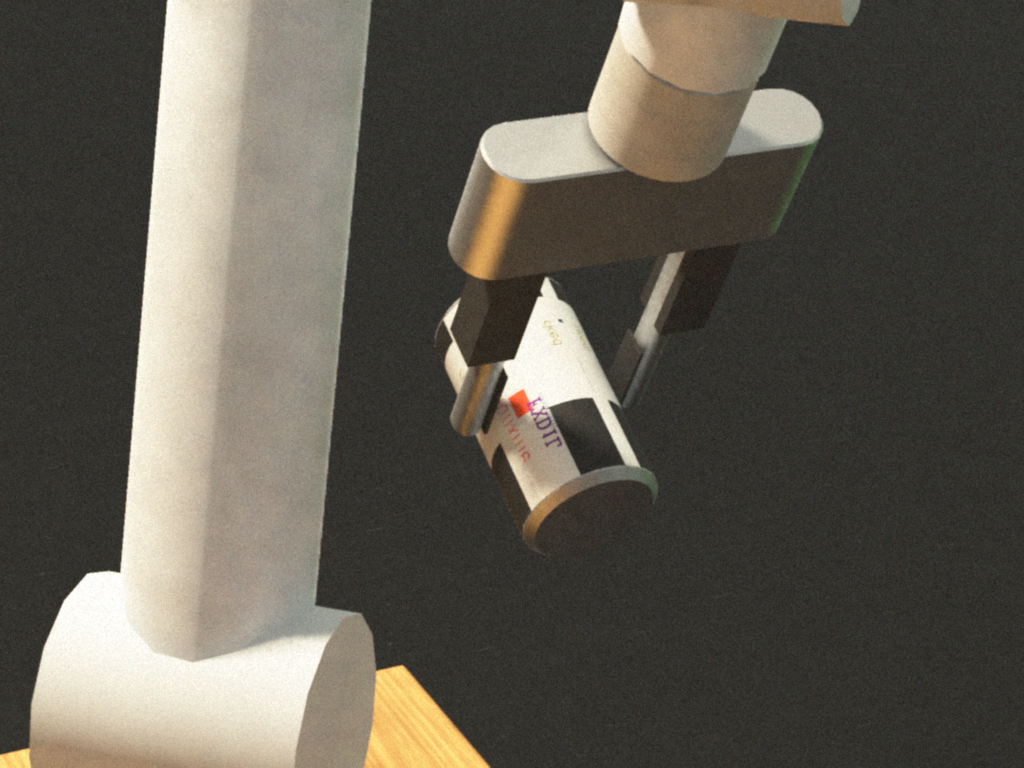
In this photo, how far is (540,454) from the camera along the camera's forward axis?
128.9 centimetres

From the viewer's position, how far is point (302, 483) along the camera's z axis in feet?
2.961

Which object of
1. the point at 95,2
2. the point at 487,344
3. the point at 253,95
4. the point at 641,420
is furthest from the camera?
the point at 95,2

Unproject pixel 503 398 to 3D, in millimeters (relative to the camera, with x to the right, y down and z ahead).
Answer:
(-4, 7, 1309)

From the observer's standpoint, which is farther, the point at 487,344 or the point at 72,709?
the point at 487,344

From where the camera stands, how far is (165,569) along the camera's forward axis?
0.897m

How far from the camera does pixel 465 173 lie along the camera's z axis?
11.832ft

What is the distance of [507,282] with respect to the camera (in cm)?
121.7

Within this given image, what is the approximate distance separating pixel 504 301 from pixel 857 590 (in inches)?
58.55

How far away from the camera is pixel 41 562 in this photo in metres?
2.674

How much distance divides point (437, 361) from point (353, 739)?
7.084 feet

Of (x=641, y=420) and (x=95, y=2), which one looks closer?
(x=641, y=420)

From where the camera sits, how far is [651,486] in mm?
1300

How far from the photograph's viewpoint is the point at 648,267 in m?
3.346

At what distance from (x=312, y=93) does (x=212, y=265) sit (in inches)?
2.39

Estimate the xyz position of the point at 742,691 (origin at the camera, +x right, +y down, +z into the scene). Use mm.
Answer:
(200, 266, 2495)

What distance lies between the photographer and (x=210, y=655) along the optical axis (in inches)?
35.37

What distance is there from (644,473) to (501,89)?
2639 millimetres

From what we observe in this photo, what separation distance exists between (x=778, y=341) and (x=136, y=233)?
785mm

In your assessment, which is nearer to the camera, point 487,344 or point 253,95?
point 253,95

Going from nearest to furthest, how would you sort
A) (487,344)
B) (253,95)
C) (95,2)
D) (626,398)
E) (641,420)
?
(253,95) < (487,344) < (626,398) < (641,420) < (95,2)

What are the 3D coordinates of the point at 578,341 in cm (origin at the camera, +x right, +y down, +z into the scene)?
(3.1, -2.0, 132.9)

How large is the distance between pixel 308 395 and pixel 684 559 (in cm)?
183.2
